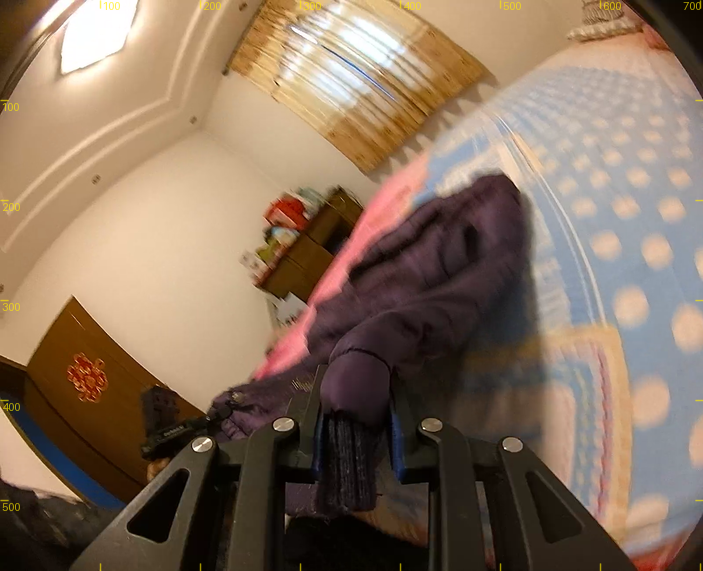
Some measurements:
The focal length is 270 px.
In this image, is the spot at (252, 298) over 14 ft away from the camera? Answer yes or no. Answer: no
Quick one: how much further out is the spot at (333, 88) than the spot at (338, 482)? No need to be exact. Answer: 5 ft
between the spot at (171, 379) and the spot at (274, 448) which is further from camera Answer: the spot at (171, 379)
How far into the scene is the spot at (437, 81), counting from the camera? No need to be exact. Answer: 5 ft
